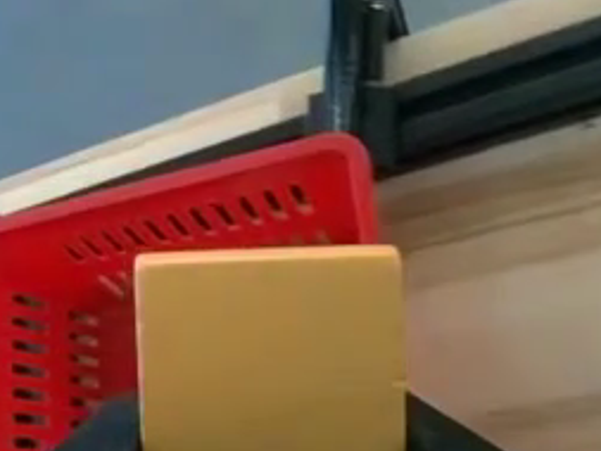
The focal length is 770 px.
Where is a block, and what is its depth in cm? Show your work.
Pixel: (269, 326)
Edges: (140, 380), (404, 370)
Apparent span = √((404 − 140)² + (380 − 370)²) = 264 px
Real span ≈ 3.0 cm
Depth = focal length × real span ÷ apparent span = 770 × 3.0 ÷ 264 = 8.8 cm
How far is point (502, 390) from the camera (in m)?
0.207
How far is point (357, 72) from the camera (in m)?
0.217
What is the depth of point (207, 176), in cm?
19.6
